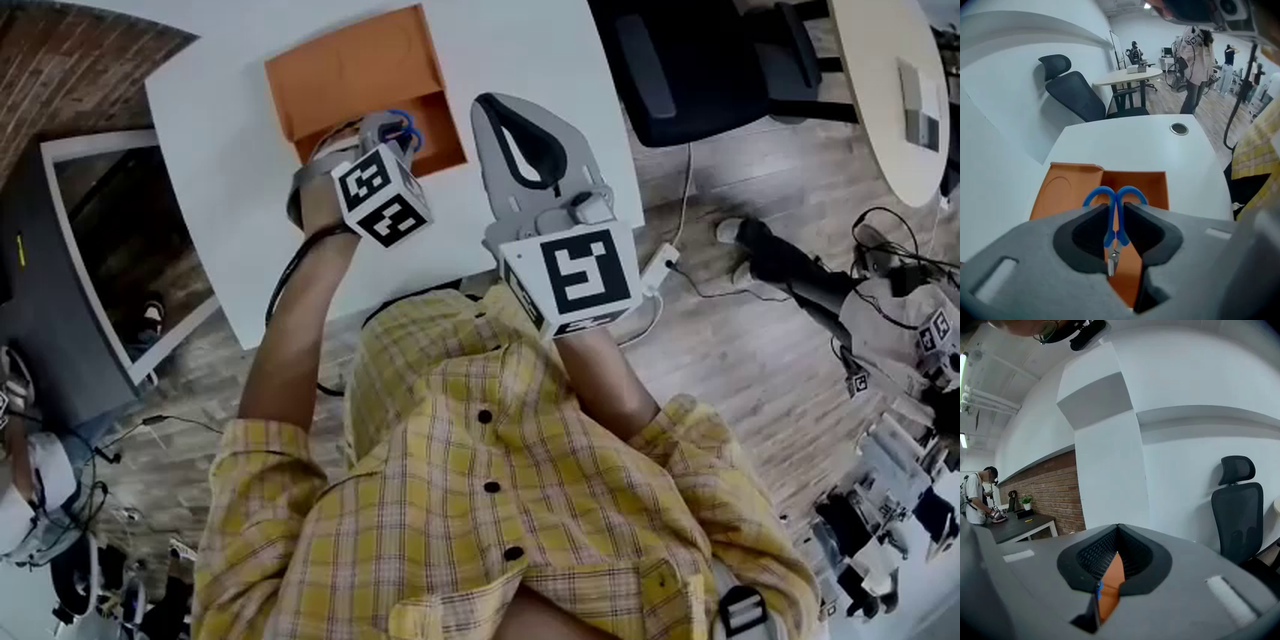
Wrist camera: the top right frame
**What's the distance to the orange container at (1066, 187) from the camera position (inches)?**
6.8 inches

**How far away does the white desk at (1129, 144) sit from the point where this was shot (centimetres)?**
28.4 centimetres

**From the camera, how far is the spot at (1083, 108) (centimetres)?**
61.0 centimetres

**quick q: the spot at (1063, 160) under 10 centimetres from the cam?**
no

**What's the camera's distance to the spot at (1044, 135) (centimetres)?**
49.5 centimetres

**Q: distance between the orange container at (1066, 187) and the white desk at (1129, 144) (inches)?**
8.1 inches

